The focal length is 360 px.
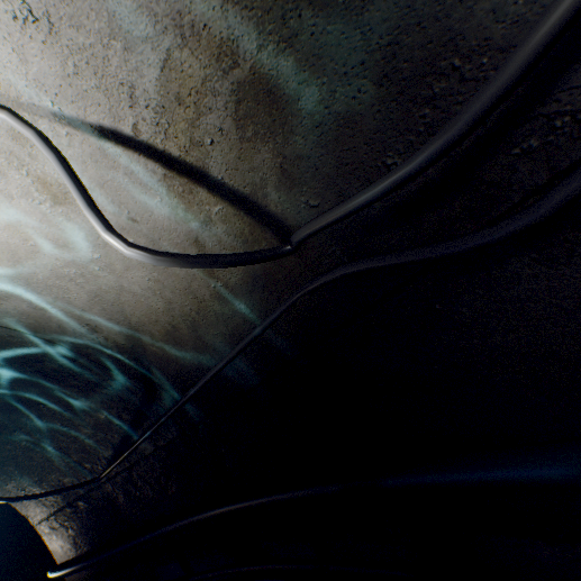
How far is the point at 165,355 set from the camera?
223 centimetres

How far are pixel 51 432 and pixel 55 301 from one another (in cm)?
188

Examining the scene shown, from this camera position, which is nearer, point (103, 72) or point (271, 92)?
point (271, 92)

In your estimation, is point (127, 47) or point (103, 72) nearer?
point (127, 47)

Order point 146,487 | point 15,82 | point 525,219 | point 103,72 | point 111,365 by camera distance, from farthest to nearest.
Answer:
point 146,487 > point 111,365 > point 15,82 > point 103,72 > point 525,219

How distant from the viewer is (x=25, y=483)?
365 centimetres

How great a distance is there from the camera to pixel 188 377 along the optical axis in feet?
7.45

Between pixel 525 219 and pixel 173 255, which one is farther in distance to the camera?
pixel 173 255

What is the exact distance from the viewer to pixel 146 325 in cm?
209

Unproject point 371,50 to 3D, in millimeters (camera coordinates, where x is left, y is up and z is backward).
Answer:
(-172, 513, -820)

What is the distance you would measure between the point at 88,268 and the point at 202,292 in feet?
2.10

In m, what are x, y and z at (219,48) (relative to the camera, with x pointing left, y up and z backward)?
(0.18, 0.60, -0.94)

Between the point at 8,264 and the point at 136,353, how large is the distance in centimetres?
86

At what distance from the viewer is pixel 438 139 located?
70 cm

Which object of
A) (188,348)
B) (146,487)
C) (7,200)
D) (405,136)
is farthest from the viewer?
(146,487)

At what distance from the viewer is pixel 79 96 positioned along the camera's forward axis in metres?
1.15

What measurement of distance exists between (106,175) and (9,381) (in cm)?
243

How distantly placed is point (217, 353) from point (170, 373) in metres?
0.57

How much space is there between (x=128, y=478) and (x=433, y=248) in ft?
11.3

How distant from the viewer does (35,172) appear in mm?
1434

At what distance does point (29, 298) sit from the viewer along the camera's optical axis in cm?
212

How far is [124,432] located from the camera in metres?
2.96

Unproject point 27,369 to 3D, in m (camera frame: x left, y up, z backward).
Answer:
(2.05, -0.62, -2.71)
